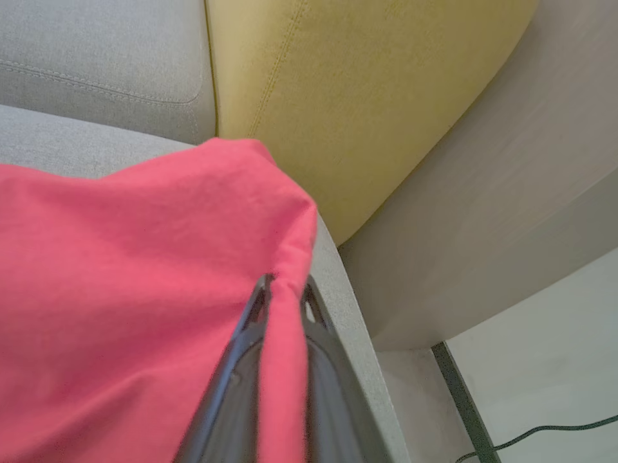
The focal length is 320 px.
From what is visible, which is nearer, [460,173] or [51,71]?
[51,71]

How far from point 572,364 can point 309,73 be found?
690 millimetres

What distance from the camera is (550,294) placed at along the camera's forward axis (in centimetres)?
64.5

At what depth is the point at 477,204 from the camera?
476 millimetres

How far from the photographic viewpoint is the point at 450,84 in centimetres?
42.5

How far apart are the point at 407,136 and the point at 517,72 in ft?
0.516

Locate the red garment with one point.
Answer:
(62,290)

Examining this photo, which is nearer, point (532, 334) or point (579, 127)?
point (579, 127)

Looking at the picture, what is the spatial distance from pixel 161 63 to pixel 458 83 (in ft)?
1.340

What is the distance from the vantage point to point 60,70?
0.353 metres

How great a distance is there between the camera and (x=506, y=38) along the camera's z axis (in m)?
0.405

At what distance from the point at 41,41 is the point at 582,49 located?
633 millimetres

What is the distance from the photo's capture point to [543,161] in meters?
0.416

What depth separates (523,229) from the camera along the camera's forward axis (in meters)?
0.430

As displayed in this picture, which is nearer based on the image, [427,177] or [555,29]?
[555,29]

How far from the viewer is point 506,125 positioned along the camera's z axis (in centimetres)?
45.4

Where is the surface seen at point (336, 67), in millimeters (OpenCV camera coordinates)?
(29, -182, 369)

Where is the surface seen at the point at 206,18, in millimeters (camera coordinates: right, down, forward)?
(-214, -447, 673)
